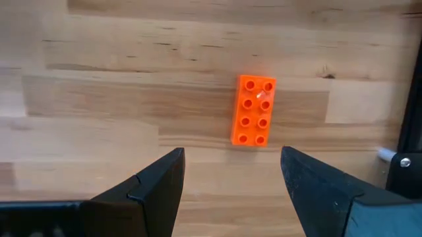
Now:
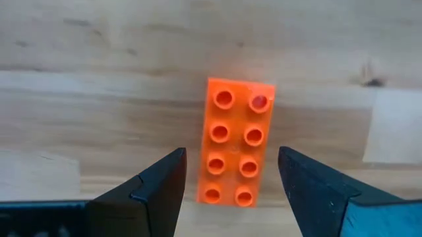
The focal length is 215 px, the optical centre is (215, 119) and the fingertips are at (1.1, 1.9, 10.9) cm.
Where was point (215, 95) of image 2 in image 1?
[245, 83]
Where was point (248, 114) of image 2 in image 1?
[262, 93]
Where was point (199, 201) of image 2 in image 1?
[235, 143]
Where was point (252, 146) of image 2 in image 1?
[264, 110]
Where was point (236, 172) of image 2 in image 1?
[256, 125]
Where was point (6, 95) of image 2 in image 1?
[117, 87]
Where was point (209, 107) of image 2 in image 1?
[242, 89]
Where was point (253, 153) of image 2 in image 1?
[265, 114]
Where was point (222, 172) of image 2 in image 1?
[248, 125]
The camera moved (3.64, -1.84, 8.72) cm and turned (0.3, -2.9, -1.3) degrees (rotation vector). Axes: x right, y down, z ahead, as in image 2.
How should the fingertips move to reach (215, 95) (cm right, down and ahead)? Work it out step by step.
Same point in image 1: (245, 83)
Lens distortion: small
With the camera's turn undone = (245, 83) rotated by (-0.3, 2.9, 1.3) degrees = (257, 85)
Parallax in x = 257 − 215 = 42 px
Pixels from centre = 257 − 215 = 42 px
Depth = (focal length × move right − pixels from centre × move ahead) ÷ parallax = (215 × 3.64 − 42 × 8.72) ÷ 42 = (782.6 − 366.24) ÷ 42 = 416.36 ÷ 42 = 9.9 cm
Right of the camera = (x − centre x) × depth ÷ focal length = (215 − 215) × 9.9 ÷ 215 = 0.0 cm
Down from the camera = (y − centre y) × depth ÷ focal length = (95 − 119) × 9.9 ÷ 215 = -1.1 cm
Offset = (right, down, depth) − fingertips = (0.0, -1.1, 9.9) − (1.1, 1.9, 10.9) = (-1.1, -3.0, -1.0) cm
Between the fingers? no
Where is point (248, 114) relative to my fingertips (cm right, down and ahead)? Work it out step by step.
Same point in image 1: (262, 93)
Lens distortion: small
With the camera's turn undone = (262, 93) rotated by (-0.3, 2.9, 1.3) degrees = (274, 95)
Parallax in x = 274 − 248 = 26 px
Pixels from centre = 274 − 215 = 59 px
Depth = (focal length × move right − pixels from centre × move ahead) ÷ parallax = (215 × 3.64 − 59 × 8.72) ÷ 26 = (782.6 − 514.48) ÷ 26 = 268.12 ÷ 26 = 10.3 cm
Right of the camera = (x − centre x) × depth ÷ focal length = (248 − 215) × 10.3 ÷ 215 = 1.6 cm
Down from the camera = (y − centre y) × depth ÷ focal length = (114 − 119) × 10.3 ÷ 215 = -0.2 cm
Offset = (right, down, depth) − fingertips = (1.6, -0.2, 10.3) − (1.1, 1.9, 10.9) = (0.5, -2.1, -0.6) cm
Between the fingers? no
